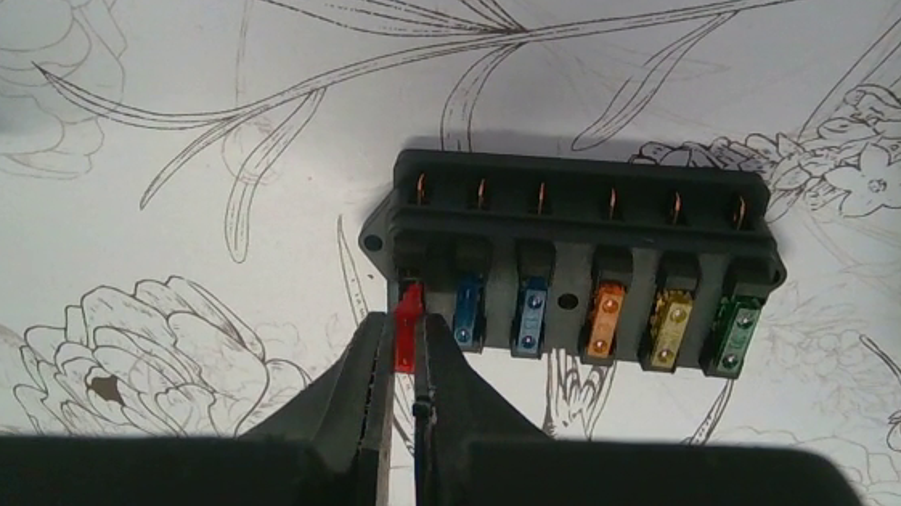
The fuse box: how wide in cm?

4.8 cm

What size is the fuse box along its longest edge in cm?

10.7 cm

